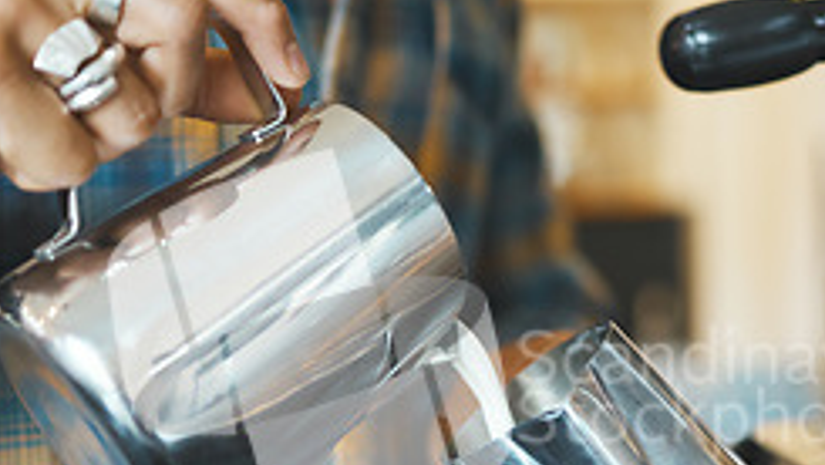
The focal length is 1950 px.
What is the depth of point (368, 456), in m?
0.78
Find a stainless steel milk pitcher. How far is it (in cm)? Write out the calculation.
Position in the image: (230, 321)
Opposite edges: (58, 449), (422, 183)
Apparent span = √((422 − 58)² + (449 − 183)²) = 451 px
True span ≈ 12.8 cm
Distance from the camera = focal length × true span / apparent span = 1950 × 12.8 / 451 = 55.3 cm
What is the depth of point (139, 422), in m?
0.54
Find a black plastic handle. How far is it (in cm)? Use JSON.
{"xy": [813, 32], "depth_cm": 62.1}
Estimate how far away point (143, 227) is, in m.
0.56
